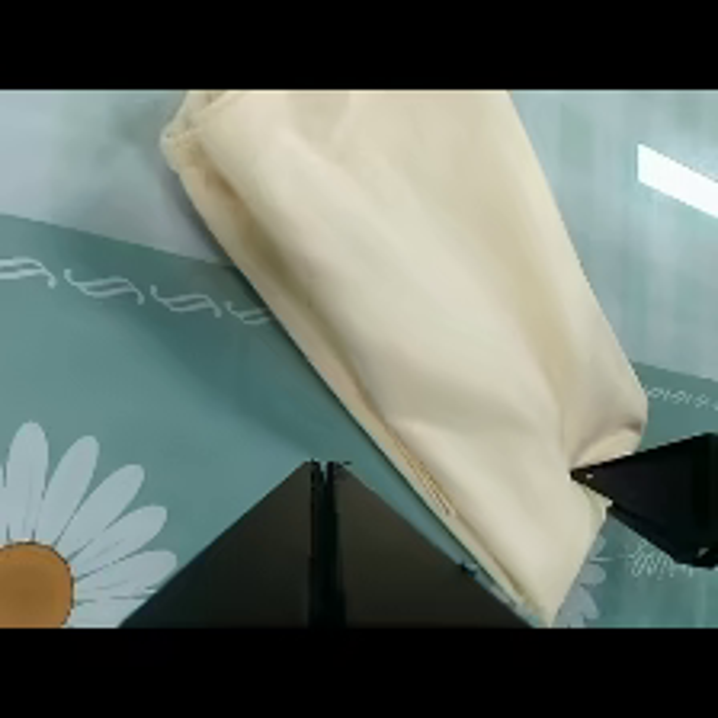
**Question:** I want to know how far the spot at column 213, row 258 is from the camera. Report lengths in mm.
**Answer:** 322mm

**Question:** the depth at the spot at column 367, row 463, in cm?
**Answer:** 36.9cm

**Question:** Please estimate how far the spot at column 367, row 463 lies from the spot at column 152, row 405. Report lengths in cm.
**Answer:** 11.5cm

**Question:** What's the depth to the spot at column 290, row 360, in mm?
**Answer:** 344mm

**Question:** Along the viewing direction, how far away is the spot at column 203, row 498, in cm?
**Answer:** 30.9cm

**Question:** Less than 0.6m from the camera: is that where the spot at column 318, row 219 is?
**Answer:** Yep

